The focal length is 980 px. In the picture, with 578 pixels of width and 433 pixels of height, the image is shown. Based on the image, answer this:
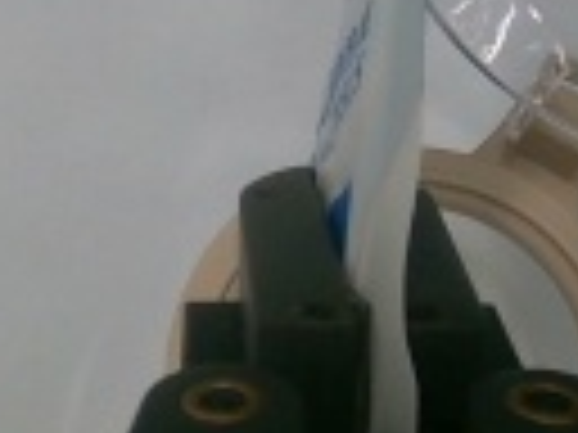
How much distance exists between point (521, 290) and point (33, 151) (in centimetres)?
13.3

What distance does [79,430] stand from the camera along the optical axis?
24.7cm

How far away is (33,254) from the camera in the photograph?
0.845ft

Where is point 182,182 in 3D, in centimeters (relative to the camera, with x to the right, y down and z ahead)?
(-2.8, -0.9, 26.1)

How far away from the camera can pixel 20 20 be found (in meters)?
0.272

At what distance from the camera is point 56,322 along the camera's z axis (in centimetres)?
25.3

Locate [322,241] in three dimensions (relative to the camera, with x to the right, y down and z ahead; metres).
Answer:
(0.004, 0.003, 0.107)

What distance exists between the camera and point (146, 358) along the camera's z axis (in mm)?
251

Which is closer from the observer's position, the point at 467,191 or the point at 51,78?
the point at 467,191

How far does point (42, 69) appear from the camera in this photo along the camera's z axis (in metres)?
0.269

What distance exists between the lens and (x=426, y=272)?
10.1 centimetres

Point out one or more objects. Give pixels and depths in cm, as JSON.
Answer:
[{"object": "container", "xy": [566, 277], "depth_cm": 16.1}]

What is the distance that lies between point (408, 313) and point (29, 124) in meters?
0.194

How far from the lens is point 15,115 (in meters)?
0.266

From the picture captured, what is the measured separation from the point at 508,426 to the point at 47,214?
0.665 feet

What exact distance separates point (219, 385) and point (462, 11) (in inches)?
3.34

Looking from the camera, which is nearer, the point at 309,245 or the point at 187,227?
the point at 309,245

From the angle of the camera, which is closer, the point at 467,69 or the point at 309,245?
the point at 309,245
